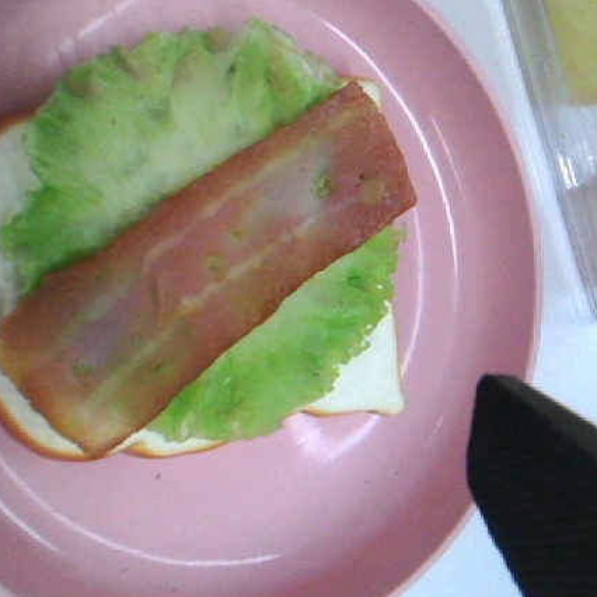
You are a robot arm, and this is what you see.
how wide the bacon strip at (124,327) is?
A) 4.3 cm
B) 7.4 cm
A) 4.3 cm

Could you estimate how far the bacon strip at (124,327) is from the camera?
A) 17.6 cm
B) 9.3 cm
A) 17.6 cm

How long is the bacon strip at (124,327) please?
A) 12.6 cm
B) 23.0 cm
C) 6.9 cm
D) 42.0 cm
A) 12.6 cm

